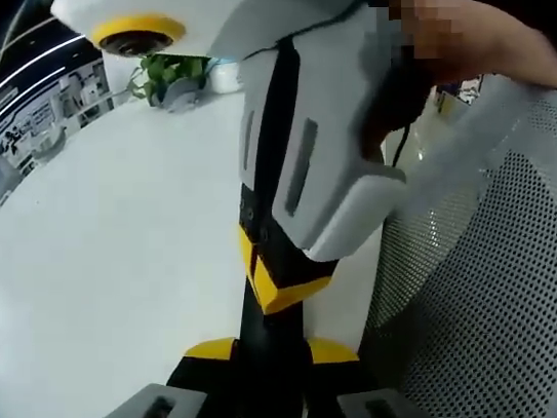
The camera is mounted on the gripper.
greater camera distance (the point at (297, 190), the point at (332, 353)) - The point at (332, 353).
greater camera distance (the point at (107, 229), the point at (122, 302)) - The point at (107, 229).
greater camera distance (the point at (275, 288), the point at (170, 101)) - The point at (170, 101).
camera range to the point at (166, 107) - 46.1 cm.
the point at (166, 107) distance from the point at (275, 288) - 56.3 cm.
d(the point at (107, 229), the point at (297, 190)) - 23.5 cm.
Euclidean distance the point at (332, 353) to the point at (170, 101) - 57.9 cm.
